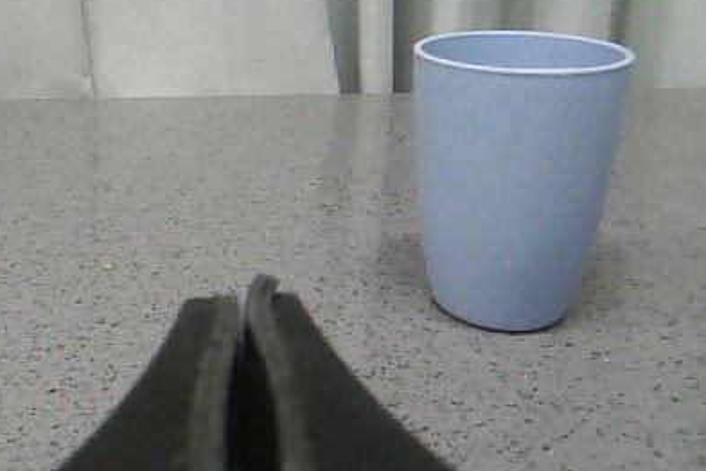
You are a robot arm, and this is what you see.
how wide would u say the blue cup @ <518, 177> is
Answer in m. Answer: To fit around the blue cup @ <518, 177>, the fingers should spread 0.07 m.
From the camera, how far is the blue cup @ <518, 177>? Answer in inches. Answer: Seen from the camera, the blue cup @ <518, 177> lies at a depth of 12 in.
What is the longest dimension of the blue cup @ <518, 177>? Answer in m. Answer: The length of the blue cup @ <518, 177> is about 0.12 m.
